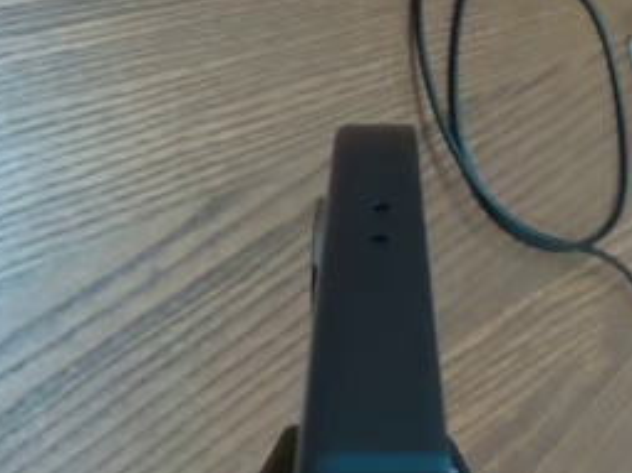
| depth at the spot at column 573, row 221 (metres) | 0.500 |
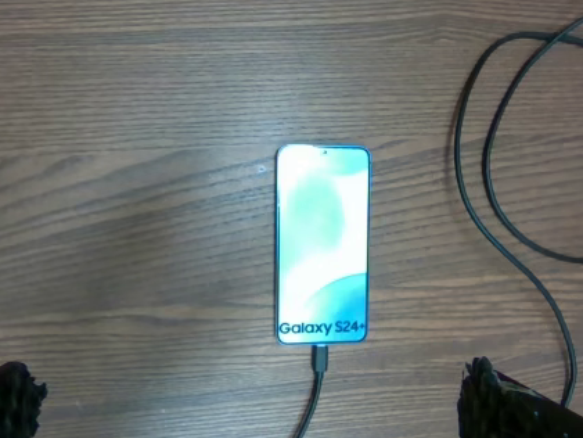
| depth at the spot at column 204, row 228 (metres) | 0.349 |
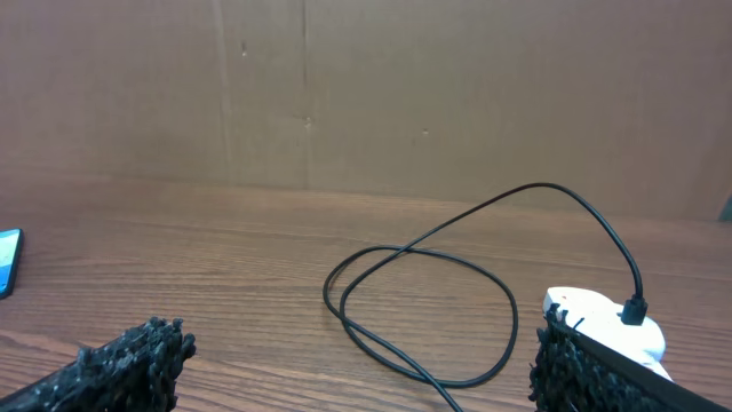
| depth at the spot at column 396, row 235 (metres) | 0.516 |
